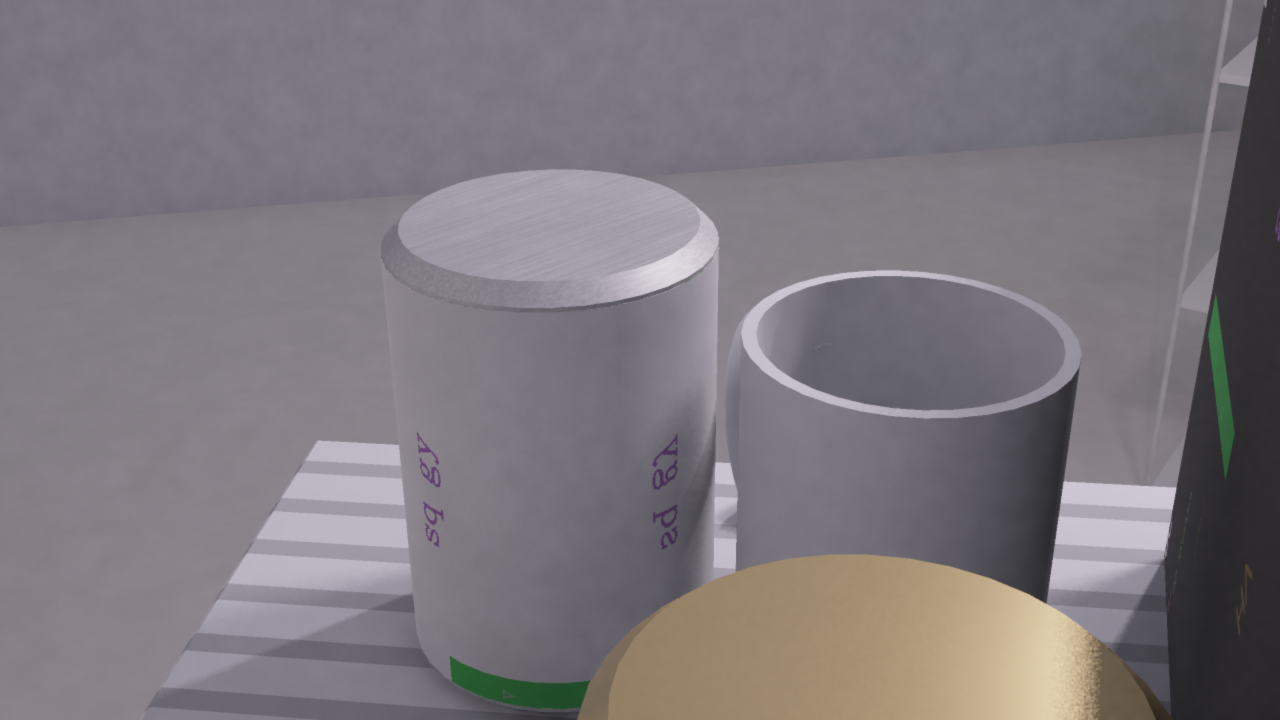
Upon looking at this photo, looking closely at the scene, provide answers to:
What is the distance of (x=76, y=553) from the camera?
2030 mm

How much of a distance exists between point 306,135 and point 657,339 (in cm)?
297.7

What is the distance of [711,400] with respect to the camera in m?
0.333

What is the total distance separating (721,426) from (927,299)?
2.006 m

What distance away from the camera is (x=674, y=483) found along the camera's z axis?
0.326m

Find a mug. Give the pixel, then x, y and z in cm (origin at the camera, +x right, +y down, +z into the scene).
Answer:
[902,459], at (4.8, 1.8, 27.3)

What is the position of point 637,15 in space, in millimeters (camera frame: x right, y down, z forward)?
(-5, -739, 3185)

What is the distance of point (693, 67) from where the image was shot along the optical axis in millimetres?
3262

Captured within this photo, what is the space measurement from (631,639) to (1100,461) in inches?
84.51

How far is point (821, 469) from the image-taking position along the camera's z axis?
0.281 meters

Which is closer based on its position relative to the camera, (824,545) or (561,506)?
(824,545)

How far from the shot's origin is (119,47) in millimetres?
3001

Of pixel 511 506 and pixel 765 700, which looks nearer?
pixel 765 700

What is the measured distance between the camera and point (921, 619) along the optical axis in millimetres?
196

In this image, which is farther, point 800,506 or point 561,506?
point 561,506

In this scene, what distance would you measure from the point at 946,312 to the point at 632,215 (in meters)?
0.072

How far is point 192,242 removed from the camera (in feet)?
9.930

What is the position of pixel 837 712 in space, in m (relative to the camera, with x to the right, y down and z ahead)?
(0.024, 0.043, 0.180)
